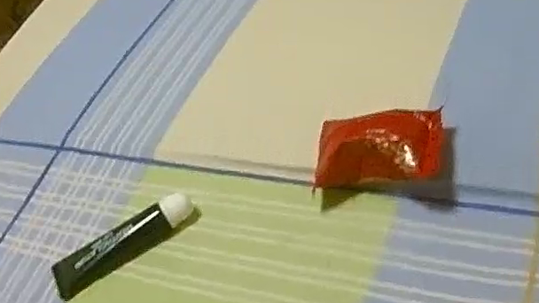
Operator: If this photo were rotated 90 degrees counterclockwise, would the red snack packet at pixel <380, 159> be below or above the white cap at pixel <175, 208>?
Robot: Above.
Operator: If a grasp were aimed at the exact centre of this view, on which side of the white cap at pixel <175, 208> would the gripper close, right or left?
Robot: Right.
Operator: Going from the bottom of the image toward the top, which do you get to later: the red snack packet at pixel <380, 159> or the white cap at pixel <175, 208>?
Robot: The red snack packet.
